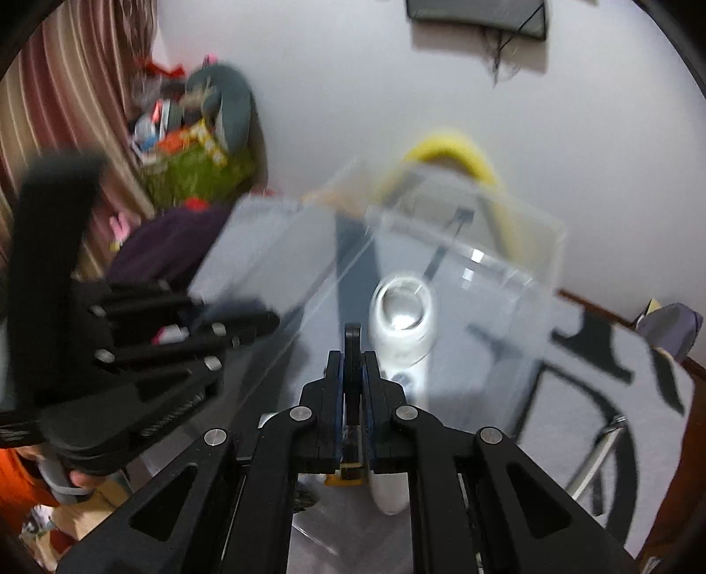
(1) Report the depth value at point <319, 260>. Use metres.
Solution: approximately 0.215 m
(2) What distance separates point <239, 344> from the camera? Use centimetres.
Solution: approximately 13.9 cm
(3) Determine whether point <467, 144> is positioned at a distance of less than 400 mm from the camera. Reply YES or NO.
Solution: NO
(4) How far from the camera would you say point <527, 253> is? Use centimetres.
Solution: approximately 15.9 cm
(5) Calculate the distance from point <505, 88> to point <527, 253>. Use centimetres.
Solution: approximately 76.9 cm
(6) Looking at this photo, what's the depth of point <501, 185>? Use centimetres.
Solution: approximately 78.5 cm
